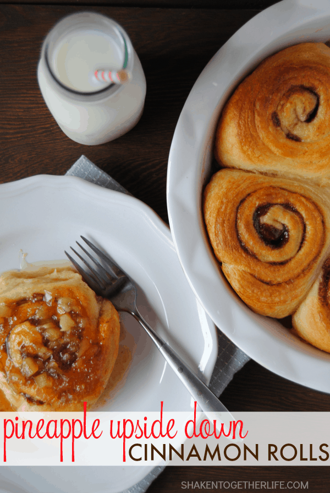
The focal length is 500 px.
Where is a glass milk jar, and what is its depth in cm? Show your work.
Pixel: (80, 83)
Endpoints: (74, 14), (106, 141)
Size in the image = sqrt((106 - 74)^2 + (141 - 14)^2) = 131 px
Actual size: about 8.7 cm
Depth = focal length * actual size / size in the image = 500 * 8.7 / 131 = 33.2 cm
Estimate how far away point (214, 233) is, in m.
0.291
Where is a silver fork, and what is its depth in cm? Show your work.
Pixel: (126, 302)
Endpoints: (76, 242), (228, 429)
Size in the image = sqrt((228 - 76)^2 + (429 - 242)^2) = 241 px
Actual size: about 18.1 cm
Depth = focal length * actual size / size in the image = 500 * 18.1 / 241 = 37.6 cm
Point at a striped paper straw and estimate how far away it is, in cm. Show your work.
Pixel: (112, 76)
Endpoints: (94, 75), (129, 77)
Size in the image = sqrt((129 - 94)^2 + (77 - 75)^2) = 35 px
Actual size: about 2.2 cm
Depth = focal length * actual size / size in the image = 500 * 2.2 / 35 = 31.4 cm
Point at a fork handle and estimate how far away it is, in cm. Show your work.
Pixel: (188, 378)
Endpoints: (127, 309), (229, 428)
Size in the image = sqrt((229 - 127)^2 + (428 - 309)^2) = 157 px
Actual size: about 11.3 cm
Depth = focal length * actual size / size in the image = 500 * 11.3 / 157 = 36.0 cm
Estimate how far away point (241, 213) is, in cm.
28.9
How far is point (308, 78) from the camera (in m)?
0.287
